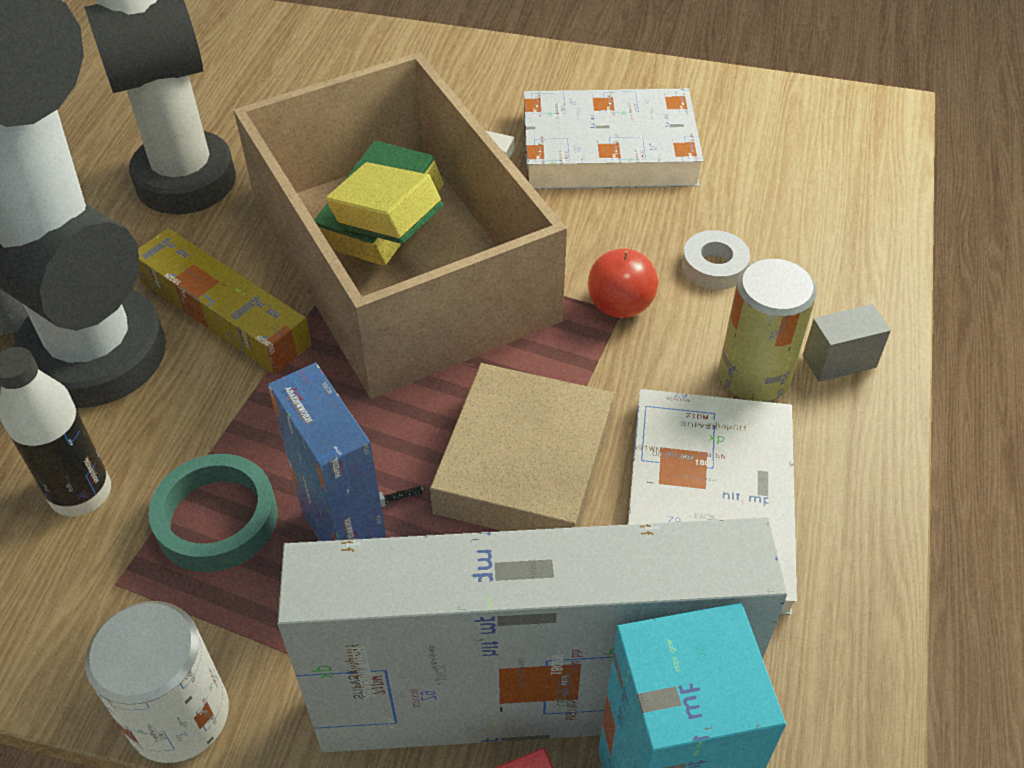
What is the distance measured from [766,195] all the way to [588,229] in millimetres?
198

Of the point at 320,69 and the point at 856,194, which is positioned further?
the point at 320,69

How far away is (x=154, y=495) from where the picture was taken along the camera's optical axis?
0.921m

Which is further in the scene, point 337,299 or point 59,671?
point 337,299

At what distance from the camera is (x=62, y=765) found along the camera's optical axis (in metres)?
1.731

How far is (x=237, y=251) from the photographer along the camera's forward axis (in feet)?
3.738

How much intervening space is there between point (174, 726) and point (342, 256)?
0.517 meters

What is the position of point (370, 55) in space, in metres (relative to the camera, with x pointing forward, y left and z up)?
(1.353, 0.170, 0.395)

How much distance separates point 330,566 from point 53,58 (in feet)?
1.376

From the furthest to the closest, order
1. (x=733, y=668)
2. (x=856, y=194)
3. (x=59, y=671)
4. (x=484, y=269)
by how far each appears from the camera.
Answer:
(x=856, y=194) → (x=484, y=269) → (x=59, y=671) → (x=733, y=668)

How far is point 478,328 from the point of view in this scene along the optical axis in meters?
1.020

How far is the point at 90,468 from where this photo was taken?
0.915m

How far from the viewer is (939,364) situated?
2.240 meters

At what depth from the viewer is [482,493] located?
90.4 centimetres

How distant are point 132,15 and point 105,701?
24.65 inches

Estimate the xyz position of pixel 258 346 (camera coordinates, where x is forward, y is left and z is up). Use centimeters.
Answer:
(101.6, 22.9, 3.4)

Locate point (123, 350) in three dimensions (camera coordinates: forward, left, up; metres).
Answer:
(1.009, 0.349, 0.030)

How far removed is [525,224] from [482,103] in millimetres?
309

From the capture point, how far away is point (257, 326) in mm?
1020

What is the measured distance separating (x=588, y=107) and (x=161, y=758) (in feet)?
2.591

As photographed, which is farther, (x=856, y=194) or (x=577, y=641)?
(x=856, y=194)

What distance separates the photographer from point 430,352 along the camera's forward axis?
1.011 meters

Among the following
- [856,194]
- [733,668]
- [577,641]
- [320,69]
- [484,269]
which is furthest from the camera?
[320,69]
